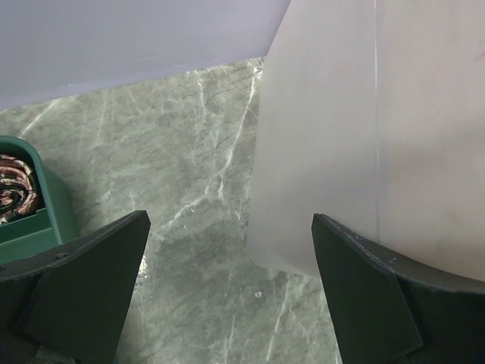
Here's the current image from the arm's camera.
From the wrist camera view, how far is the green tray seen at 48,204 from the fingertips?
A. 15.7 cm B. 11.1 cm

A. 15.7 cm

